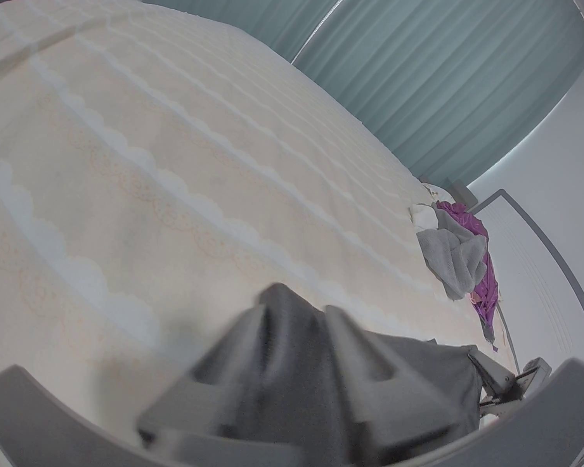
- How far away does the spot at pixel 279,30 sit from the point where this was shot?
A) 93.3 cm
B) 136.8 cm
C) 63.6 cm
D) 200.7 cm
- A) 93.3 cm
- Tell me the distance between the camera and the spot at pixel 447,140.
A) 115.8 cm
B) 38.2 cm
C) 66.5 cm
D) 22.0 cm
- A) 115.8 cm
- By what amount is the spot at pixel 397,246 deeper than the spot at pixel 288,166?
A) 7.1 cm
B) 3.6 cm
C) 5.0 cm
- A) 7.1 cm
